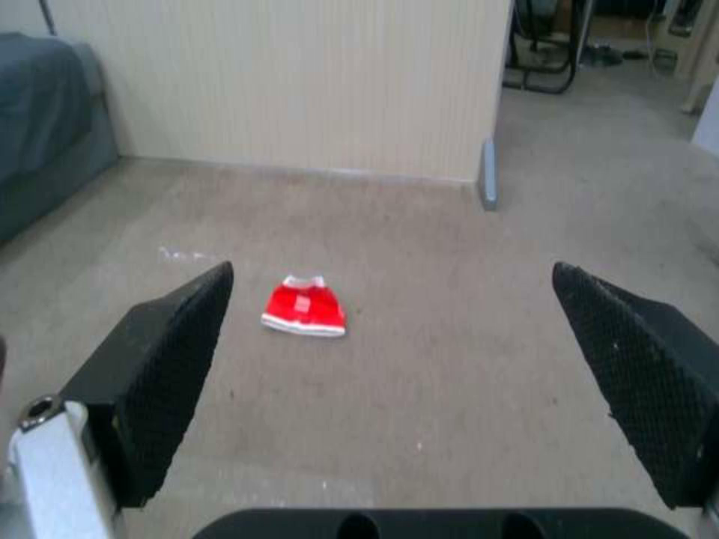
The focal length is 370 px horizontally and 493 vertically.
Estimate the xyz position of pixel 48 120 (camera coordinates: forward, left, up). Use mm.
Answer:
(959, 810, 291)

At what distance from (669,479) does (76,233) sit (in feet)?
3.888

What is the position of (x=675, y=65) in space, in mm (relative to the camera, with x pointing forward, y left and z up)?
(2298, -1961, 954)

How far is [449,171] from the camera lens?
1187 mm

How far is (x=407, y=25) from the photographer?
1.009 metres

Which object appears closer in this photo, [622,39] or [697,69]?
[697,69]

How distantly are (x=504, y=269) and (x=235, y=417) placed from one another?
62.3 centimetres

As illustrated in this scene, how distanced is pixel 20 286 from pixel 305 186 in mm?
703

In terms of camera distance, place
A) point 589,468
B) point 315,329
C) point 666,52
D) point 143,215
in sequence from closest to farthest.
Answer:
point 589,468 < point 315,329 < point 143,215 < point 666,52

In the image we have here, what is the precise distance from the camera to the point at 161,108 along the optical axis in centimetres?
121.9

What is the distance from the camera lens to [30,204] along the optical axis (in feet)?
3.116

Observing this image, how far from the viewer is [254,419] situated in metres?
0.572

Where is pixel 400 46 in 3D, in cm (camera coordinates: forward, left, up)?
(103.6, -11.2, 46.9)

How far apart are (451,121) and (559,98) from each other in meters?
1.136

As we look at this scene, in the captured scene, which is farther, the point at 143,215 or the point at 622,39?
the point at 622,39

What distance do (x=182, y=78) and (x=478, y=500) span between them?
3.931ft

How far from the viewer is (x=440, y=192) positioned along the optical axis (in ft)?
3.705

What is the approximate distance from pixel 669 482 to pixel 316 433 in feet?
1.697

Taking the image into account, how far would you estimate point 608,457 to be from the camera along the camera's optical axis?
1.733ft

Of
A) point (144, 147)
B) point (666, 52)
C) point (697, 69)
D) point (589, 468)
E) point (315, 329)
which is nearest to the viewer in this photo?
point (589, 468)

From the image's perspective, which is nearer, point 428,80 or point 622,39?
point 428,80

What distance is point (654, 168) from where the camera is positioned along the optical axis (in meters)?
1.284

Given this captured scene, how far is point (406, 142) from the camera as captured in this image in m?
1.164
